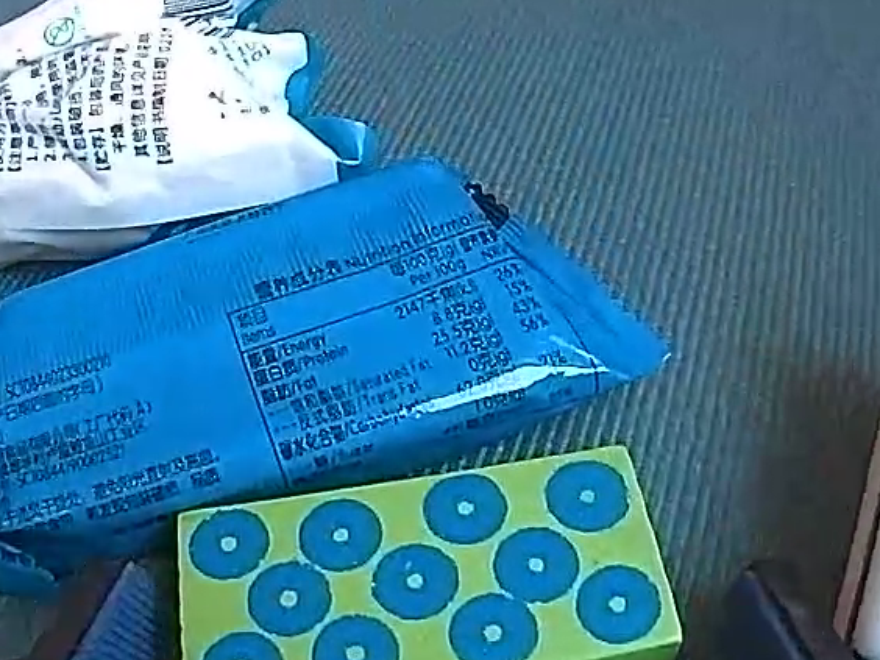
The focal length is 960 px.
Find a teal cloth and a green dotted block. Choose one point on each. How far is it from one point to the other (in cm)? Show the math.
Teal cloth: pixel (802, 42), depth ≈ 20.3 cm
Green dotted block: pixel (429, 598), depth ≈ 11.1 cm
Difference in the image plane ≈ 12.8 cm
Depth difference = 20.3 - 11.1 = 9.2 cm
Distance = √(difference in the image plane² + depth difference²) = √(12.8² + 9.2²) = 15.8 cm
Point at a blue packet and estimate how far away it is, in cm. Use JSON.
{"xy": [376, 323], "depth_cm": 13.1}
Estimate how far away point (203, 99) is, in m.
0.14
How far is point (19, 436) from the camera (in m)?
0.12
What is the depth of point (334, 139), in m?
0.15
